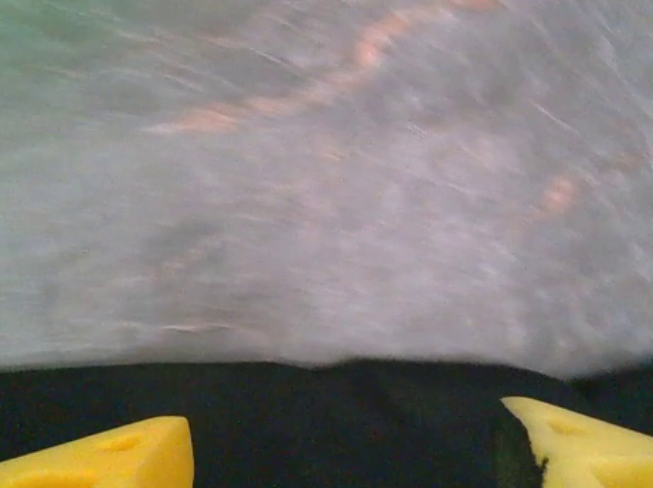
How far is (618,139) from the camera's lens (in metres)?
0.273

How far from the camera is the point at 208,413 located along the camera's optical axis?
217mm

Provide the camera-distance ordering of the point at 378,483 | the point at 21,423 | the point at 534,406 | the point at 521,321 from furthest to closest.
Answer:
the point at 521,321 > the point at 378,483 > the point at 21,423 > the point at 534,406

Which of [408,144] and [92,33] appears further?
[408,144]

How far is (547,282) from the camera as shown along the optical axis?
0.262 metres

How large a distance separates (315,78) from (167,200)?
3.16 inches

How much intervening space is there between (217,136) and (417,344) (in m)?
0.123

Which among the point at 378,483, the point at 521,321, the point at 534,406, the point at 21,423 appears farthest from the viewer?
the point at 521,321

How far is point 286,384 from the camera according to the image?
226 millimetres

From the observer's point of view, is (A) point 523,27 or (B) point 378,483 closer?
(B) point 378,483

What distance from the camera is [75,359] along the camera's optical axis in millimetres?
212

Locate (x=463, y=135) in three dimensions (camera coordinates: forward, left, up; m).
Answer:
(0.252, -0.063, 0.050)

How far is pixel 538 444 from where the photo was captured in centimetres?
7.5

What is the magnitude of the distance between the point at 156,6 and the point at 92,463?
196 mm

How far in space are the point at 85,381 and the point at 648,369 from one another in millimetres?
253

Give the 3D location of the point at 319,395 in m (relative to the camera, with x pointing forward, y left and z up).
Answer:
(0.228, 0.003, -0.061)

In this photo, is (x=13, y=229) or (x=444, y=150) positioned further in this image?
(x=444, y=150)

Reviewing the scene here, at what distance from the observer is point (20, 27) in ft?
0.684

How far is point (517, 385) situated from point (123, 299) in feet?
0.553

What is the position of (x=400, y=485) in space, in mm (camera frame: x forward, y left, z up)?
(232, -30, -100)

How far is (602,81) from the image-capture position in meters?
0.271

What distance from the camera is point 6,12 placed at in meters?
0.207

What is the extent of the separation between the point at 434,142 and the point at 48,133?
159 mm
